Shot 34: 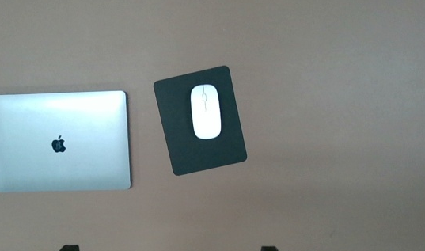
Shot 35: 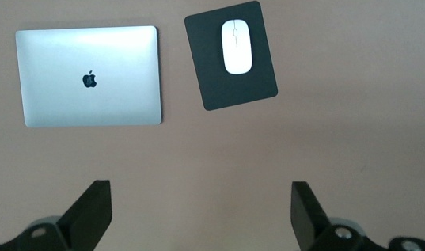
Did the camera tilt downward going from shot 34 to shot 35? yes
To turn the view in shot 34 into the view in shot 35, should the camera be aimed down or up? down
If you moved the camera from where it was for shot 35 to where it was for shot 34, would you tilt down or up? up
